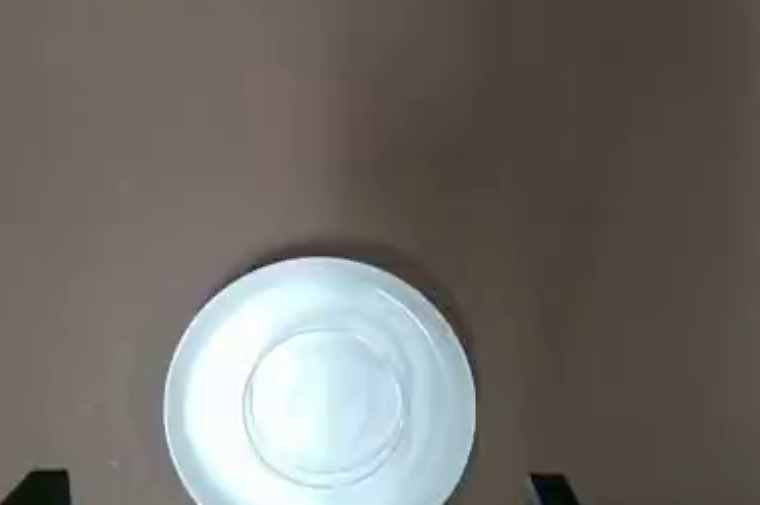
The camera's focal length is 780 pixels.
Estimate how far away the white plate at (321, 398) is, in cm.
46.9
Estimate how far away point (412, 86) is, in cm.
46.5
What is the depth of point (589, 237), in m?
0.471
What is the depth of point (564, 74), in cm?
46.4
